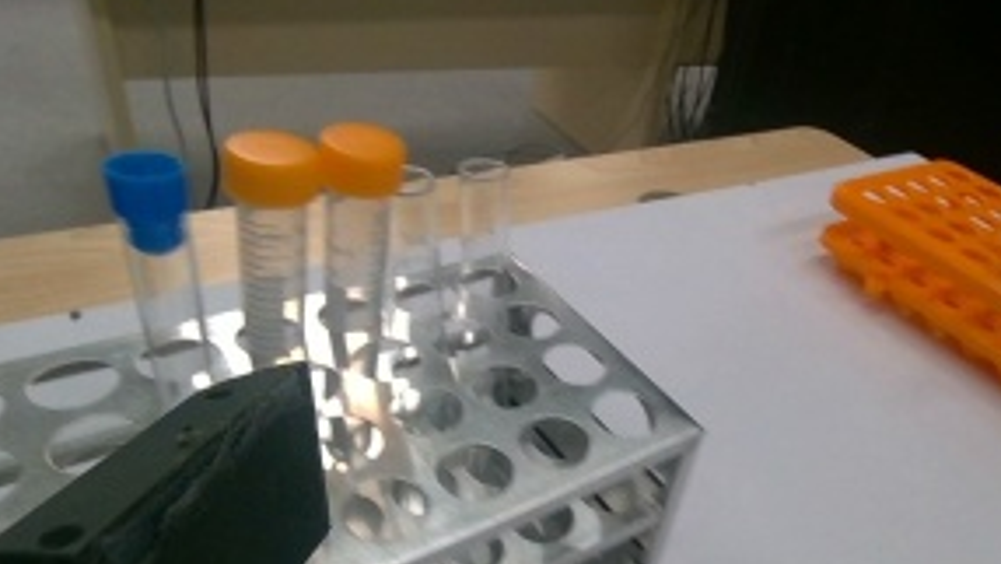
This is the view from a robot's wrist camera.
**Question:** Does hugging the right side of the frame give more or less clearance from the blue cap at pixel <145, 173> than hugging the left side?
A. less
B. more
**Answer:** B

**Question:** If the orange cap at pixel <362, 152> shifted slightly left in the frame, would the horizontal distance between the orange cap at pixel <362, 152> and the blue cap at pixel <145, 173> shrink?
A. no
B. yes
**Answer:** B

